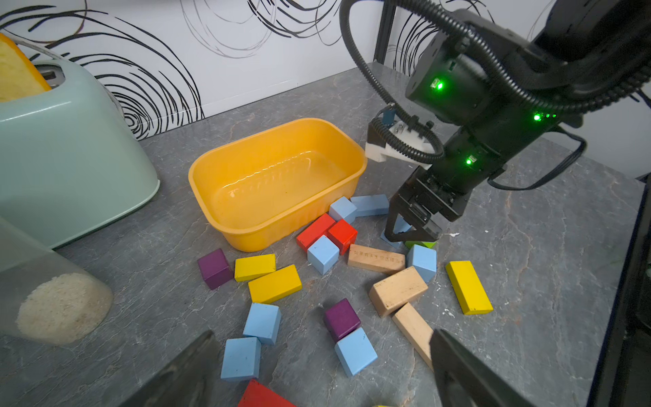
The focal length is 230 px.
Q1. For this frame, decide whether the end effector is aligned with the yellow bin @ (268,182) to within 50 mm. (yes/no)
A1. No.

Q2. For this frame, decide whether the end effector is aligned with the red block @ (315,231) to within 50 mm. (yes/no)
A2. No.

Q3. Tell me the along-axis distance from the gripper's tips to the blue block @ (356,352).
A3. 75 mm.

Q4. how much further forward from the jaw tips to the red block @ (315,231)
A4. 212 mm.

Q5. to point at the blue block @ (356,352) how must the gripper move in left right and up down
A5. 32 mm to the right, 133 mm down.

Q6. What advance is still needed to bring the fingertips level with the yellow bin?
A6. 305 mm.

